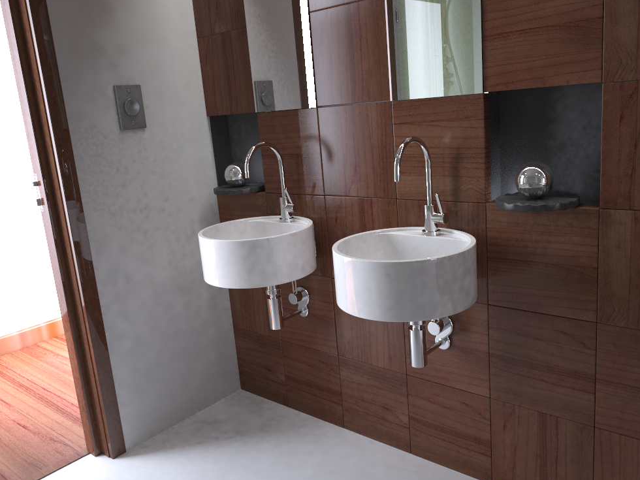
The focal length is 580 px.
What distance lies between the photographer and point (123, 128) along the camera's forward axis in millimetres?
2175

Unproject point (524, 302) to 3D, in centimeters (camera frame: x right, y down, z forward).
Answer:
(60, 18, 171)

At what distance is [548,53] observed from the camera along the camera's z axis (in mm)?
1505

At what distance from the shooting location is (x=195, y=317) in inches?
99.1

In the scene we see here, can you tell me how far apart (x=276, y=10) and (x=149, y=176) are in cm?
80

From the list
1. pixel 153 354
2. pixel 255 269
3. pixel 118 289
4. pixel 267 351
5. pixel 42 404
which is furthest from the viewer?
pixel 42 404

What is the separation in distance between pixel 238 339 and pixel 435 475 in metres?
1.09

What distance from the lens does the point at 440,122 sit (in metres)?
1.75

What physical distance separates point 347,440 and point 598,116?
1.47 metres

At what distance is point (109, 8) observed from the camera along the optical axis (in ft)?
6.90

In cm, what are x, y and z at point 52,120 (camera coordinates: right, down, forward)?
(-92, -41, 199)

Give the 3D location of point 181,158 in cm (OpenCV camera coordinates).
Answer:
(-57, -34, 239)

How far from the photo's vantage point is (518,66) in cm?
156

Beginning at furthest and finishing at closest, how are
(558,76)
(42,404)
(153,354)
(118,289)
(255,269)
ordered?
(42,404) > (153,354) > (118,289) > (255,269) > (558,76)

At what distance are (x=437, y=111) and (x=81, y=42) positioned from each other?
1268 mm

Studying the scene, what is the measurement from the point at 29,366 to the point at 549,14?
309 cm

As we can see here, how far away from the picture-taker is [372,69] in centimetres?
187

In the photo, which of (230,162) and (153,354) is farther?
(230,162)

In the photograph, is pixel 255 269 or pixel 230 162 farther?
pixel 230 162

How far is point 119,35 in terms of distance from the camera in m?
2.14

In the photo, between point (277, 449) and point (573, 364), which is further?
point (277, 449)

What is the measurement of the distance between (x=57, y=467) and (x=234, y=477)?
0.72 meters

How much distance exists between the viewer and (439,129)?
5.78ft
